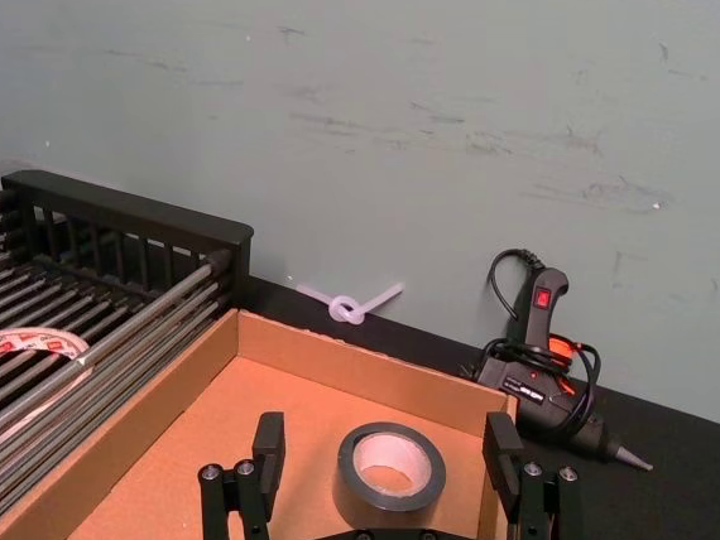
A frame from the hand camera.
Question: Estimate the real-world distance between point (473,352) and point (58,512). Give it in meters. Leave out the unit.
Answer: 0.301

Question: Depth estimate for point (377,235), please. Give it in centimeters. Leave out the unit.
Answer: 41.1

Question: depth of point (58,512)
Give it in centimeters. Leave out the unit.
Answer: 22.7

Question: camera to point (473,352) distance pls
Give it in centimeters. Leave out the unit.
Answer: 41.3

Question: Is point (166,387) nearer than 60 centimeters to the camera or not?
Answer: Yes

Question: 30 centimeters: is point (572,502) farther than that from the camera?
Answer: No

